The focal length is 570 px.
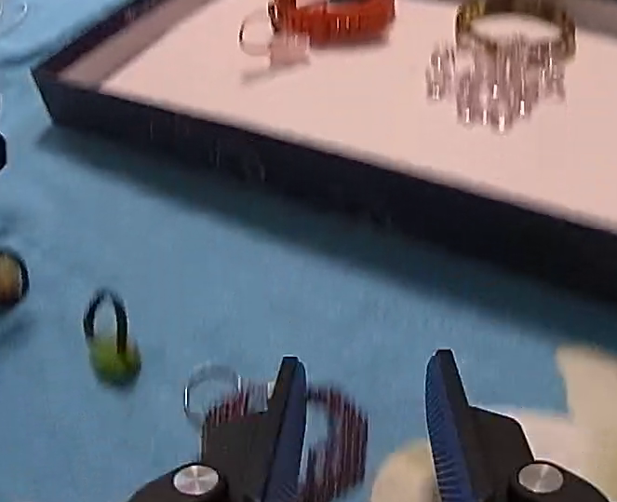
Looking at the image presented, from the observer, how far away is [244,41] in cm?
29.9

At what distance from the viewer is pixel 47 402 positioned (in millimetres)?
167

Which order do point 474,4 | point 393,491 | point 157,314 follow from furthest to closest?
point 474,4 → point 157,314 → point 393,491

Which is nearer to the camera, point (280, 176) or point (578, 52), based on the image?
point (280, 176)

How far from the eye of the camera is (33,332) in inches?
7.36

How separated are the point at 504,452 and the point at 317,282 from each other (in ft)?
0.338

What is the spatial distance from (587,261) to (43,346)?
0.177 m

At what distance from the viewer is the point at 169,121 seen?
0.213m

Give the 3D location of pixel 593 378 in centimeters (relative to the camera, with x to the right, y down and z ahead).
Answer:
(7.8, 3.6, 14.2)

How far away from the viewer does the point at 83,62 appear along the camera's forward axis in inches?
11.13

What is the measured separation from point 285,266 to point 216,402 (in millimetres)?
52

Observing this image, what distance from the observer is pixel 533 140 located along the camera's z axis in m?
0.209

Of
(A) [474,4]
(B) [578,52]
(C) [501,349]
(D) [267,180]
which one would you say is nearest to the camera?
(C) [501,349]

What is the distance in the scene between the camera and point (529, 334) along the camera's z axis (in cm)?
15.6

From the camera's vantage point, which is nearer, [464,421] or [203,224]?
[464,421]

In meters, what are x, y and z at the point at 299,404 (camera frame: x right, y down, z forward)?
(-0.002, 0.029, 0.105)

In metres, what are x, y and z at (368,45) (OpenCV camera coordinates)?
(0.029, -0.104, 0.275)

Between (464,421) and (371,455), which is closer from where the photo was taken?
(464,421)

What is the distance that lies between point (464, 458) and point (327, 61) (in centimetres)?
22.4

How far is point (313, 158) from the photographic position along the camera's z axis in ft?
0.597

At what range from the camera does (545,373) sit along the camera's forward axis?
0.147 m

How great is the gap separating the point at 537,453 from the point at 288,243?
105 mm

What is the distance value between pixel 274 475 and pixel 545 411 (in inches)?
3.52
